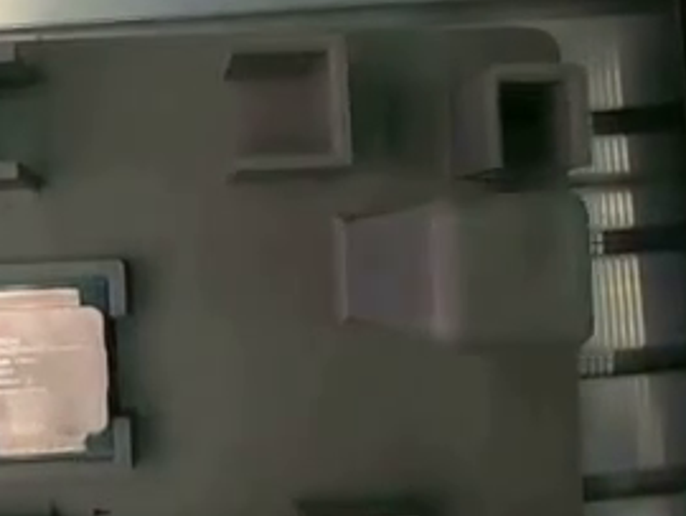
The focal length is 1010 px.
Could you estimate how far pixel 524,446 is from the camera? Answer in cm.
About 33.7 centimeters
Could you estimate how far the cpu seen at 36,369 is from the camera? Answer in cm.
About 29.3 centimeters
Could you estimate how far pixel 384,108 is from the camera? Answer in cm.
About 32.7 centimeters
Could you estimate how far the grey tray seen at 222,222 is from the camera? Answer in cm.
About 31.7 centimeters
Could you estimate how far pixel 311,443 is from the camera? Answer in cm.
About 32.4 centimeters
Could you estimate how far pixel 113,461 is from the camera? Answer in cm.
About 30.0 centimeters
